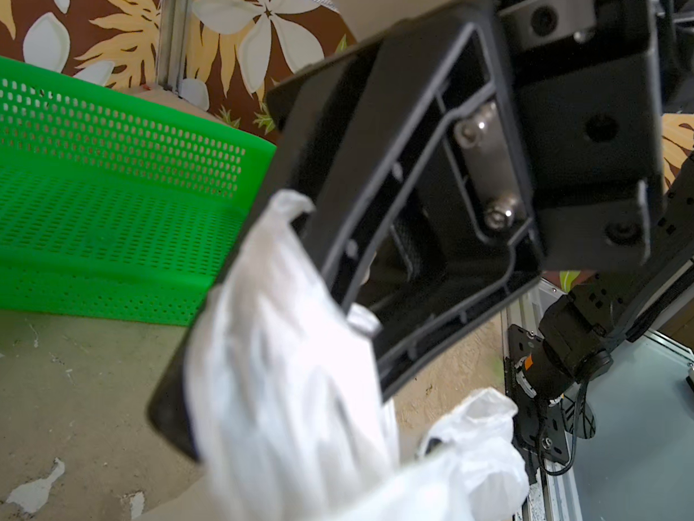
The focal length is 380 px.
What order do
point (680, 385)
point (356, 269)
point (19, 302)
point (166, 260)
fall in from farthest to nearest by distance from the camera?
point (680, 385) > point (166, 260) > point (19, 302) > point (356, 269)

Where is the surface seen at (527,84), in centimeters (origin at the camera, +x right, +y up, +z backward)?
(4.2, 3.8, -8.1)

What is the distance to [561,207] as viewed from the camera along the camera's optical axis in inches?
3.40

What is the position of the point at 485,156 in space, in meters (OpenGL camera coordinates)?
(0.032, 0.022, -0.082)

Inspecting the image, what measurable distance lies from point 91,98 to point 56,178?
0.311 feet

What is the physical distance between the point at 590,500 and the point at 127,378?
50.2 centimetres

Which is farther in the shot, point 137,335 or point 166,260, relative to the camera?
point 166,260

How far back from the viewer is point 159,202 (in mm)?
516

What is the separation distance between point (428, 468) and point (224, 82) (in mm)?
837

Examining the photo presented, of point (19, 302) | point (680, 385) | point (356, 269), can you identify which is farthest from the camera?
point (680, 385)

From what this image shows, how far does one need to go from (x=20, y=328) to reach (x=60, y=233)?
0.353 feet

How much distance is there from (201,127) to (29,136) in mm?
173

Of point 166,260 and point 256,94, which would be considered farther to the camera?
point 256,94

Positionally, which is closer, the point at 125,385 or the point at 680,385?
the point at 125,385

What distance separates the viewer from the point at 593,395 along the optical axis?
548mm

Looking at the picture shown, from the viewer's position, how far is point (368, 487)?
63 millimetres

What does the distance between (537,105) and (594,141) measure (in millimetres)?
15

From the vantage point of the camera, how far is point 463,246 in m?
0.092

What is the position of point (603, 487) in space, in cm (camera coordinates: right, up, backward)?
(31.7, -26.3, -43.3)

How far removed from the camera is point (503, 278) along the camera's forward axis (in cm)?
8.7

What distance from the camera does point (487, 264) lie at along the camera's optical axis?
0.090 m

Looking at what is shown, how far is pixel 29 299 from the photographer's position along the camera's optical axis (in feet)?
1.164

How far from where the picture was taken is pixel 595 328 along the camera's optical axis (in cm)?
39.1
